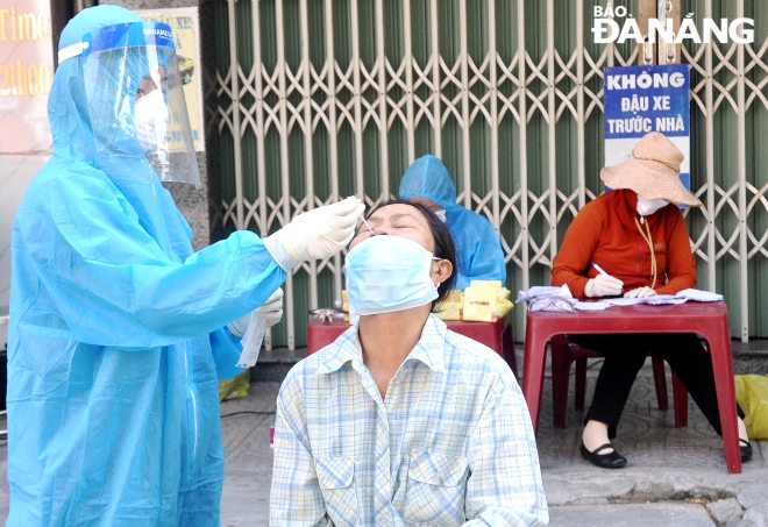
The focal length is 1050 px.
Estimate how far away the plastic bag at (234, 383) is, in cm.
599.6
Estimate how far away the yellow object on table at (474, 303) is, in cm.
439.1
